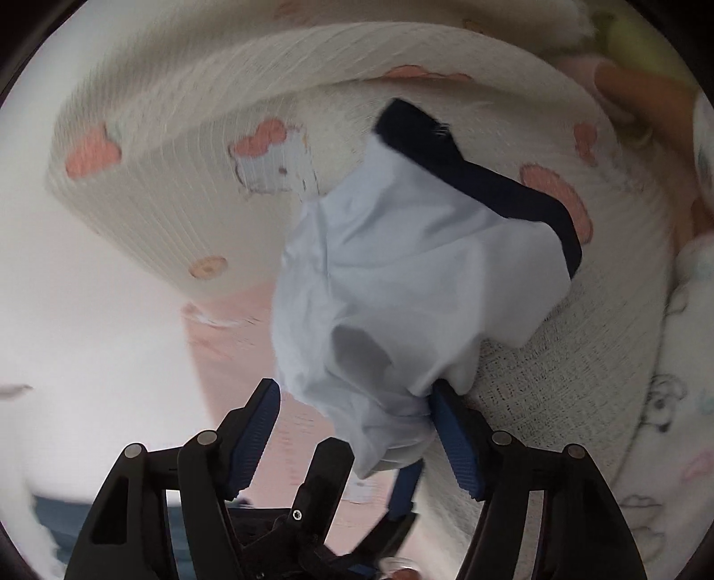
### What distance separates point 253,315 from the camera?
628mm

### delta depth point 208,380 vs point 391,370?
540mm

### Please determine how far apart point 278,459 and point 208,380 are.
278mm

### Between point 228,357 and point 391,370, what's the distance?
648mm

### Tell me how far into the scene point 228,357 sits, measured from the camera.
644mm

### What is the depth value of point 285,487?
597mm

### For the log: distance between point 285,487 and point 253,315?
462mm

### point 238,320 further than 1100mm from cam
no

